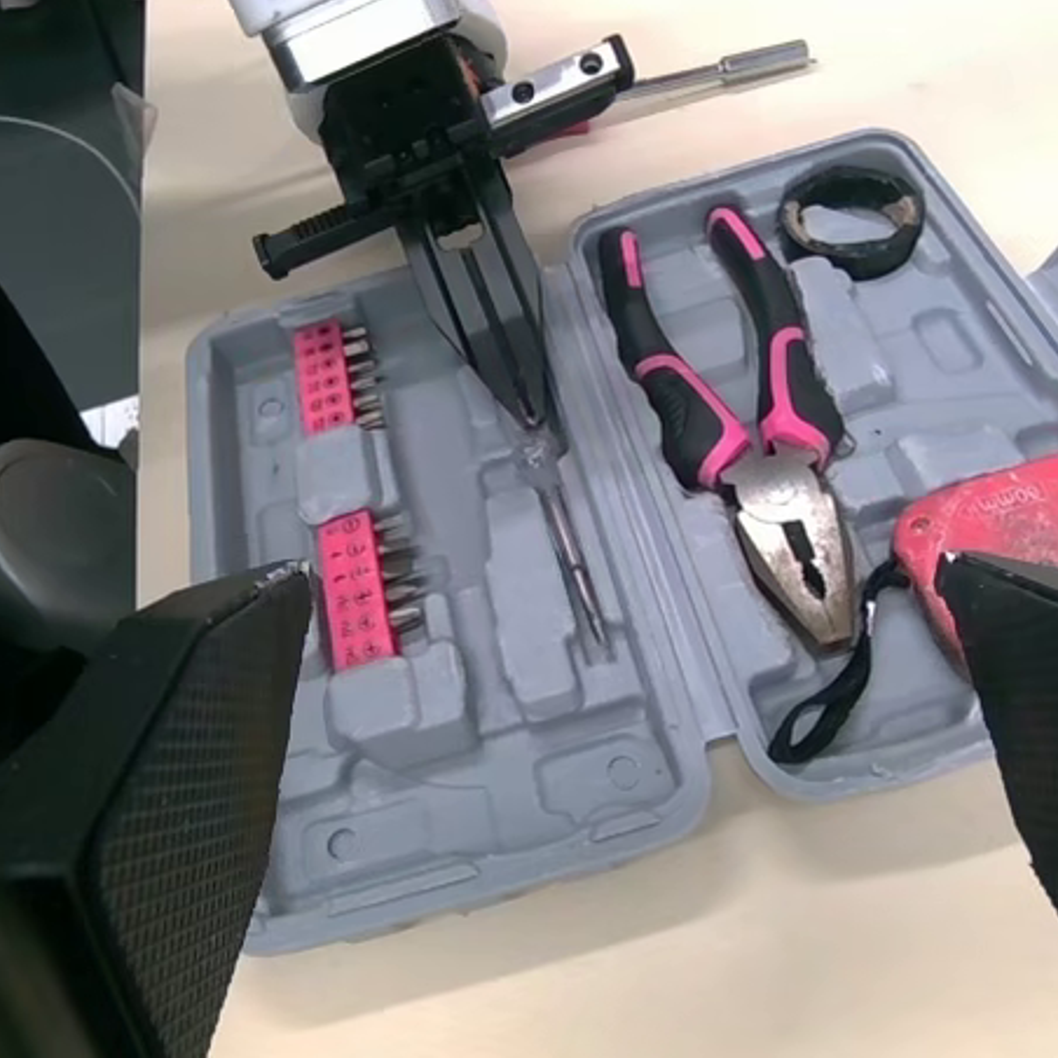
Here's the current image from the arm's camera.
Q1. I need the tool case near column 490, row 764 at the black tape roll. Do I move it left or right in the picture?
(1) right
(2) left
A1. (1)

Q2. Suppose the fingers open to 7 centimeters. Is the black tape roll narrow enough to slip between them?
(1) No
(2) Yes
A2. (2)

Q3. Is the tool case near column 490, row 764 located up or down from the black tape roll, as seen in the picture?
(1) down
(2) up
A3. (1)

